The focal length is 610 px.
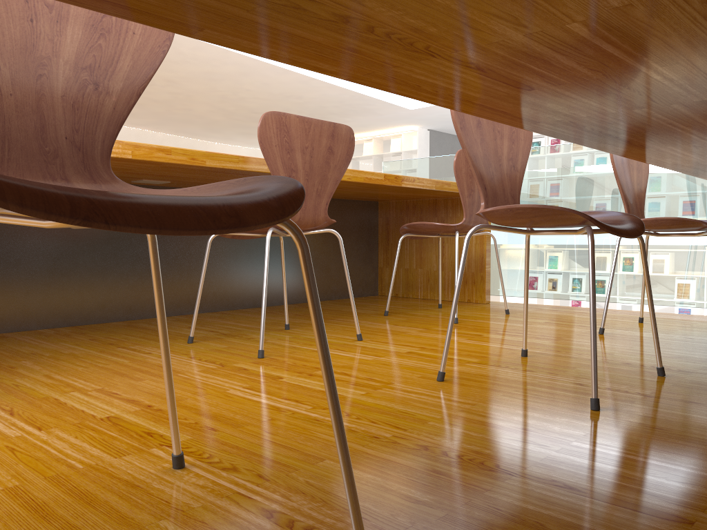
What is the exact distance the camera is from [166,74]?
8.34 m

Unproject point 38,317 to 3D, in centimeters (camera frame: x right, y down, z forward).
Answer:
(-116, 19, 224)

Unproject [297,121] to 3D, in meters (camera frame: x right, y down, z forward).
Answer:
(-0.16, -0.42, 1.77)

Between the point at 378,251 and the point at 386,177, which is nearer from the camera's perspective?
the point at 386,177

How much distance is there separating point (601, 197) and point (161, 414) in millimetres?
2404

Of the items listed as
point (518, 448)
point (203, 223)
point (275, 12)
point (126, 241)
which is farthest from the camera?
point (126, 241)

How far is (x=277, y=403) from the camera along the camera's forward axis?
48.5 inches

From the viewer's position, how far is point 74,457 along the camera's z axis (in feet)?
3.03

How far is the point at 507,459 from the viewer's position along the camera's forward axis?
91 cm

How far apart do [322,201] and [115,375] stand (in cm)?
79

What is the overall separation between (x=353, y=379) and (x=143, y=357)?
652 millimetres

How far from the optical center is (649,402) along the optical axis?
4.06 ft

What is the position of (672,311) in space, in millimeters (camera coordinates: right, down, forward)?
(4758, 694, 9122)

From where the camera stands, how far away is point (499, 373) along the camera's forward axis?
4.94 ft

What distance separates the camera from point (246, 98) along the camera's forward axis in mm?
9268

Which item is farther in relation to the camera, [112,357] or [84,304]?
[84,304]

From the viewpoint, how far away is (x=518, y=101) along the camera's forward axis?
3.30 feet

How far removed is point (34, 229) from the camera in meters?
2.23

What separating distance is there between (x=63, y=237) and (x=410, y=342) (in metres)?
1.36

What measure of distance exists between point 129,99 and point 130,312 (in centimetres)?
188

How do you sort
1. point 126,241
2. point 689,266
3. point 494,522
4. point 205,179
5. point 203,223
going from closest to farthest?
point 203,223, point 494,522, point 205,179, point 126,241, point 689,266

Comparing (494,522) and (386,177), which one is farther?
(386,177)

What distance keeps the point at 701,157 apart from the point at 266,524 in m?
1.57
